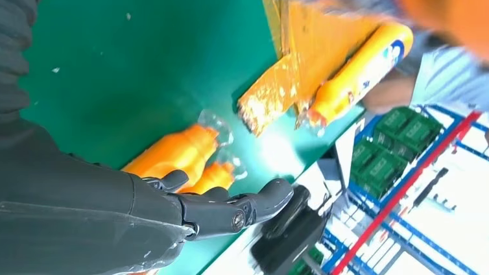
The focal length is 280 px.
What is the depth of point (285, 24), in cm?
44.1
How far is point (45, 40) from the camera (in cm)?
25.3
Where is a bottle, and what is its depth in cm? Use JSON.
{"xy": [181, 151], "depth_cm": 36.9}
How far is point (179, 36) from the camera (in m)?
0.338
